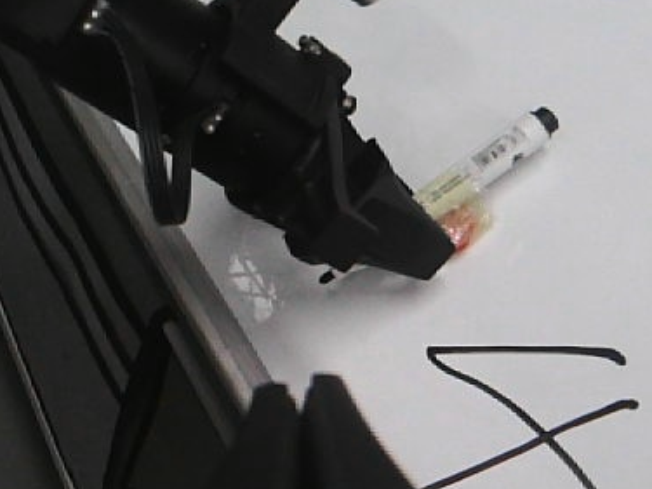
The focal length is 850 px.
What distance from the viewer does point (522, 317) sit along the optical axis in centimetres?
37.5

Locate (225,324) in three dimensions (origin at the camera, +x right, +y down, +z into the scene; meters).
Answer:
(-0.050, 0.040, 0.424)

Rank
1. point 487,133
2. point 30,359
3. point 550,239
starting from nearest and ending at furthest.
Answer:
point 550,239 < point 487,133 < point 30,359

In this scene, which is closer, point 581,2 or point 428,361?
point 428,361

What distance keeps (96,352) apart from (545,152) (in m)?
0.418

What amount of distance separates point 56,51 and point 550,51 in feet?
0.812

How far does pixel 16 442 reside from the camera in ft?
4.026

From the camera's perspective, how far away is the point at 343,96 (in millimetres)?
364

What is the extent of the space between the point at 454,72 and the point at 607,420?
188mm

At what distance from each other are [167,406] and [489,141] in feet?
1.069

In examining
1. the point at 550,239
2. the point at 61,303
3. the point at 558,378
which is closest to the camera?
the point at 558,378

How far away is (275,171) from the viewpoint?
31.9 centimetres

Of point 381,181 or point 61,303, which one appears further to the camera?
point 61,303

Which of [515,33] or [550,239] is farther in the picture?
[515,33]

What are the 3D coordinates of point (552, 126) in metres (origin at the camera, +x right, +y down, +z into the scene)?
(0.101, -0.053, 0.382)

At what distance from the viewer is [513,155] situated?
38.2cm

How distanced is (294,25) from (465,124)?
0.128m

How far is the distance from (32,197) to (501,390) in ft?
1.687

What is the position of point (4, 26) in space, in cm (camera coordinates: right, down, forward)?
(-10.3, -7.0, 27.0)

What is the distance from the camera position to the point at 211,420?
54.6cm

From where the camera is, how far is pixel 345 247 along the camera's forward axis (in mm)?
316

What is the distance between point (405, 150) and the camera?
0.428 meters

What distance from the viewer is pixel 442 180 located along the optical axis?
1.260ft
